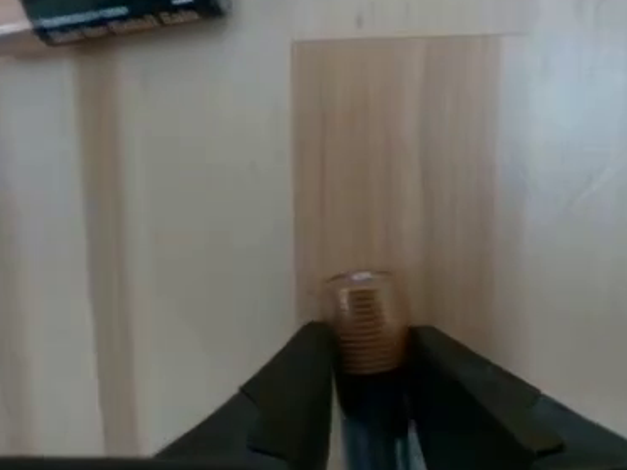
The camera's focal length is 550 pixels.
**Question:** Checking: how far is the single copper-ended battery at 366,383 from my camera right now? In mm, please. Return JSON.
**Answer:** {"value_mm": 80}

